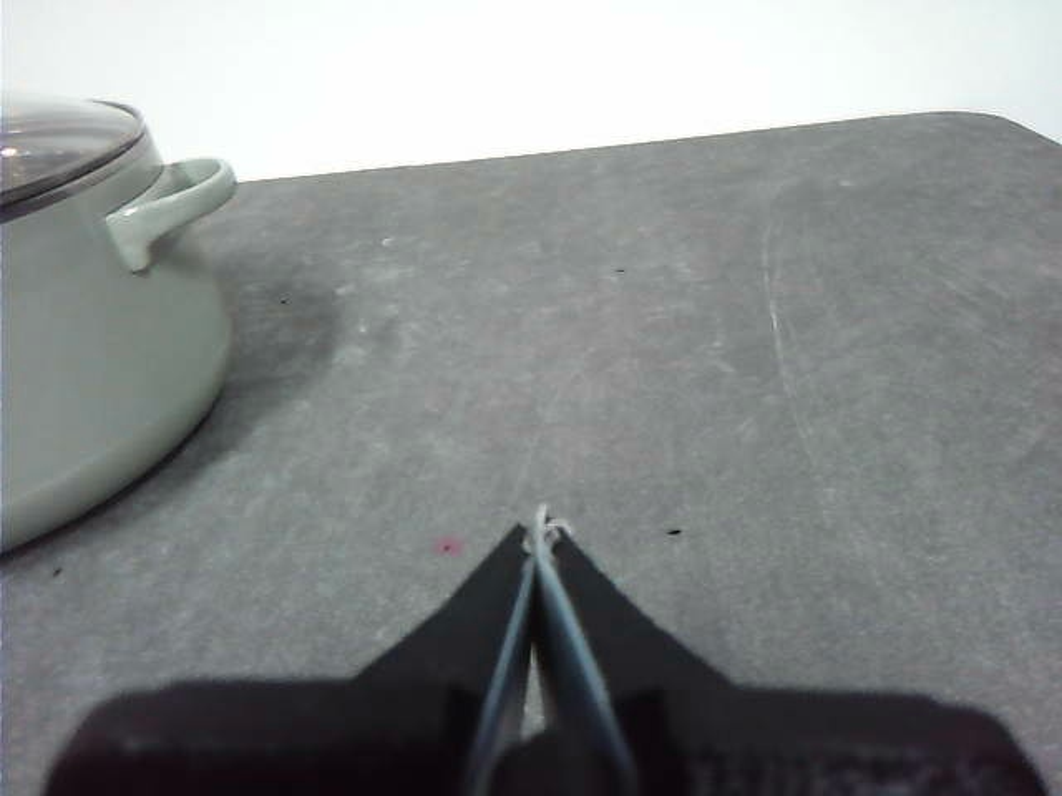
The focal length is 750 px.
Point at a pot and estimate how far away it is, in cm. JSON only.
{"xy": [116, 322], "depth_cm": 29.9}
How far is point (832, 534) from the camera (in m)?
0.280
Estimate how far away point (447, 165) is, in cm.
72.4
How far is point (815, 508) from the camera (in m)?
0.292
